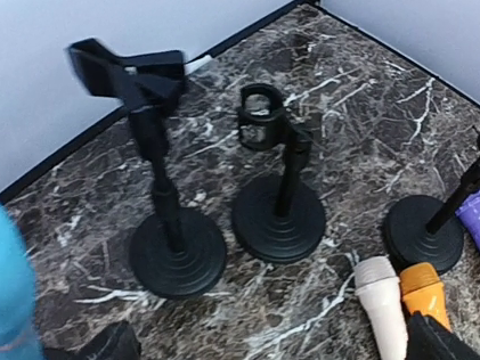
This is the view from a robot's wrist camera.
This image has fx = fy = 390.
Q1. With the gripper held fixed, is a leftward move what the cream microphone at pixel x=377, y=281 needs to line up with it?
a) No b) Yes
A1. b

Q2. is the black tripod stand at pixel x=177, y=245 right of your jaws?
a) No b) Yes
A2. a

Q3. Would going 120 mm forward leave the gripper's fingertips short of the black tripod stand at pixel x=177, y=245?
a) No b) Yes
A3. b

